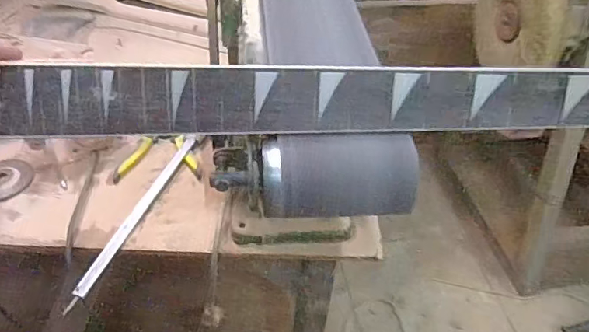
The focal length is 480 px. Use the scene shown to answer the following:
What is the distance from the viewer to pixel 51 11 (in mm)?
1076

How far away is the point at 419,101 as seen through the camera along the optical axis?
37.1cm

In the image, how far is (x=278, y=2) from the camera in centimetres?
52.8

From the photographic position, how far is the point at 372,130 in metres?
0.371

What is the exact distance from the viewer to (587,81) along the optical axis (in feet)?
1.231

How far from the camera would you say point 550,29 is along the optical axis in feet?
3.132

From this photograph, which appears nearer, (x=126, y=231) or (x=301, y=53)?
(x=301, y=53)

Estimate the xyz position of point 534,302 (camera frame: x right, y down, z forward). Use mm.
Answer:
(643, 368, 1384)

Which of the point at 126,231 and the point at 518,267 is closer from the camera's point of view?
the point at 126,231

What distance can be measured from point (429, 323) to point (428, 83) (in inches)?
43.40

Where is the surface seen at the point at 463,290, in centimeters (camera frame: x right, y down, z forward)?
(46.9, 34.9, 141.3)

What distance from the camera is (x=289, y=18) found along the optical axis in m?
0.503

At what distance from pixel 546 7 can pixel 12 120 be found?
93.8cm

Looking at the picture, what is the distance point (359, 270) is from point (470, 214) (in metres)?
0.415

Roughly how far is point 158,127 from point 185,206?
33.2cm

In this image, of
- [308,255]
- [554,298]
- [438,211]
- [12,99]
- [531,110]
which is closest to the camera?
[12,99]

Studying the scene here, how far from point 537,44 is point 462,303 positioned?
0.728 m

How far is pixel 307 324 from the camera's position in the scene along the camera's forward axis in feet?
2.815

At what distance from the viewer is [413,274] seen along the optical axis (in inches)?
56.30

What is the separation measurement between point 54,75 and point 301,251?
0.382 meters

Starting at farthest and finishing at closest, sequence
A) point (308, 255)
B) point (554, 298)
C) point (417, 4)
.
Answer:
point (554, 298)
point (417, 4)
point (308, 255)

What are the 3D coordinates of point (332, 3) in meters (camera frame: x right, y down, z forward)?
(0.039, -0.174, 0.524)

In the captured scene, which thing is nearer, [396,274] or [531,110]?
[531,110]
